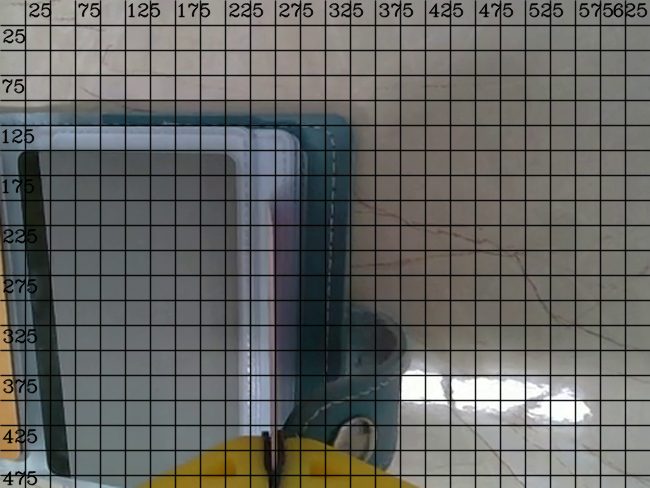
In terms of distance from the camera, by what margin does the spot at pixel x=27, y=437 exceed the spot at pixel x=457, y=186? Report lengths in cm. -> 2.5 centimetres
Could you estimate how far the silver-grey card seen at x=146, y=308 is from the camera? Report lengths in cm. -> 13.5 centimetres
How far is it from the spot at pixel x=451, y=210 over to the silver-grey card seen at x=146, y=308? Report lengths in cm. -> 7.2 centimetres
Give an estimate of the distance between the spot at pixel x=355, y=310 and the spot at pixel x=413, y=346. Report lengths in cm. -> 1.5 centimetres
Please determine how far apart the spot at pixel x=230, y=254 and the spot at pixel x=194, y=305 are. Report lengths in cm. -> 1.5 centimetres
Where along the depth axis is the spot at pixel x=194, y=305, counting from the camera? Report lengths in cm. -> 13.3 centimetres
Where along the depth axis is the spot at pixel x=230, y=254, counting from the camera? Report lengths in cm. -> 12.9 centimetres
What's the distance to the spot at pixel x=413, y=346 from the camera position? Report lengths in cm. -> 13.4 centimetres
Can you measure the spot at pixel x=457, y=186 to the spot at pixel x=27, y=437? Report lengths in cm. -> 12.7 centimetres
